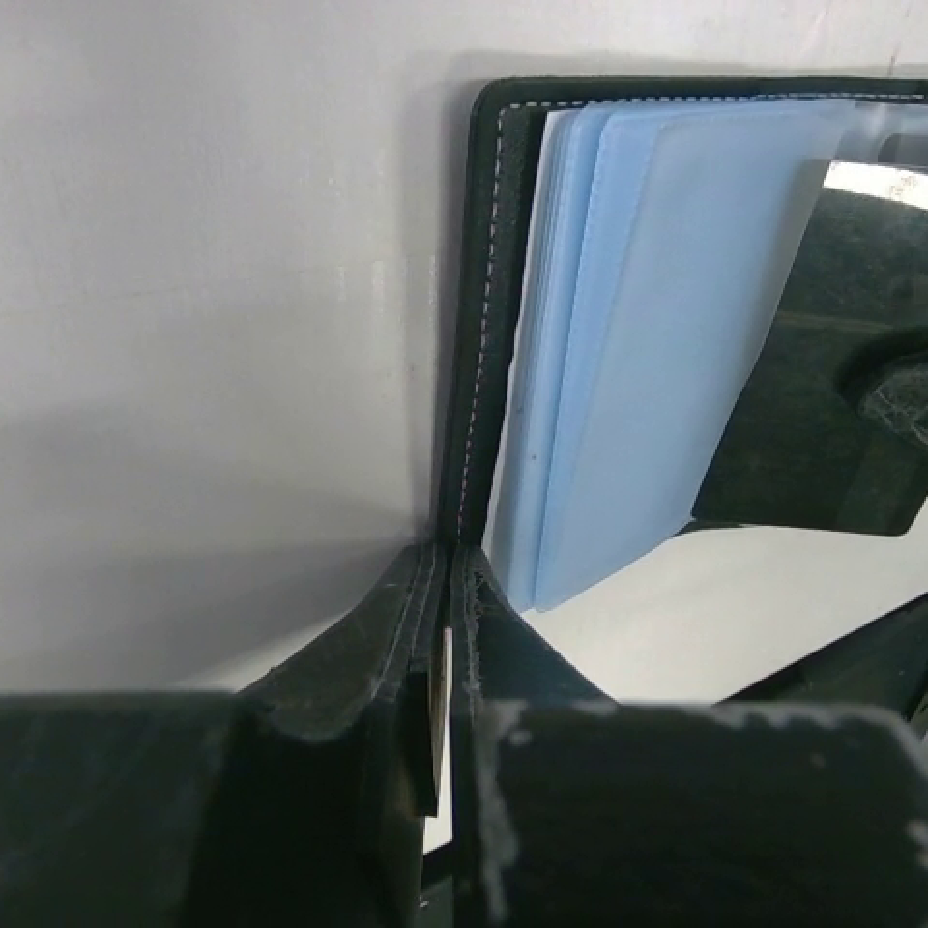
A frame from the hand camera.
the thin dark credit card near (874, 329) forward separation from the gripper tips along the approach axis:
4cm
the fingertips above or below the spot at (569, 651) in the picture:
above
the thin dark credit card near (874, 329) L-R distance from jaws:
9cm right
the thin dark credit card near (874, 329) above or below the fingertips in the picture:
above
